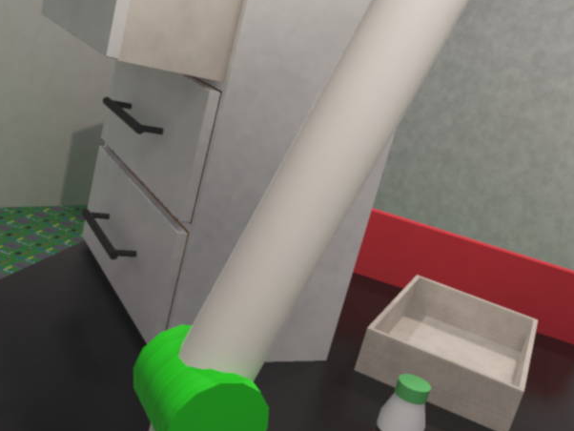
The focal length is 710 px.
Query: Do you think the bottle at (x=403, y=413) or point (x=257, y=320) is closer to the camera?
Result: Point (x=257, y=320)
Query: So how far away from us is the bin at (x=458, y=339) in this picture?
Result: 108.9 centimetres
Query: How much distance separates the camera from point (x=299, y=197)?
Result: 38.1 centimetres
